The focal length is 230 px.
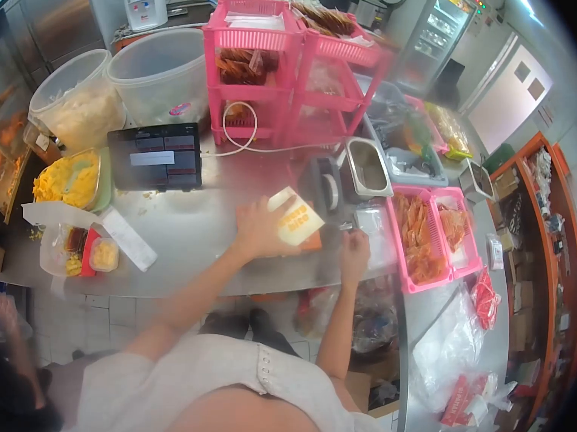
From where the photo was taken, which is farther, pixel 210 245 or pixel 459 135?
pixel 459 135

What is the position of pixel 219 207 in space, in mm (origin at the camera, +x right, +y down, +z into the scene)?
(-171, -21, 565)

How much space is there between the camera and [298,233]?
1.449 ft

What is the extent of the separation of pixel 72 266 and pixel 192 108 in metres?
0.521

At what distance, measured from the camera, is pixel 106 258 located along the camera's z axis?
1.311 ft

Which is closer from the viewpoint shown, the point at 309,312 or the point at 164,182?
the point at 164,182

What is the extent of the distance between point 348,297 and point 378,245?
7.97 inches

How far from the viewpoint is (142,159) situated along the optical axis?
1.565 feet

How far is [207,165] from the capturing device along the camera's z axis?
1.957 feet

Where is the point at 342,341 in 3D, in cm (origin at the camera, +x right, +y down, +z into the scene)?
(11.3, 24.2, 39.8)

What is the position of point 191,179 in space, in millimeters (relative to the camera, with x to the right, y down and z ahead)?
(-237, -92, 533)

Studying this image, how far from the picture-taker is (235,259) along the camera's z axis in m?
0.376

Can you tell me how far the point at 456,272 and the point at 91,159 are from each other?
3.683ft

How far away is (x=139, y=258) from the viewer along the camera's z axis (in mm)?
447

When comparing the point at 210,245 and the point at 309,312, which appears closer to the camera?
the point at 210,245

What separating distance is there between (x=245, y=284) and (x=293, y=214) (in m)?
0.228

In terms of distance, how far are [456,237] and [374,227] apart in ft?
1.151

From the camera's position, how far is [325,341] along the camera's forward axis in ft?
1.324

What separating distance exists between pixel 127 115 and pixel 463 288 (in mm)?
1246

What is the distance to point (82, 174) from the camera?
42.0 cm

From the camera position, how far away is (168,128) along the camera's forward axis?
0.457 m
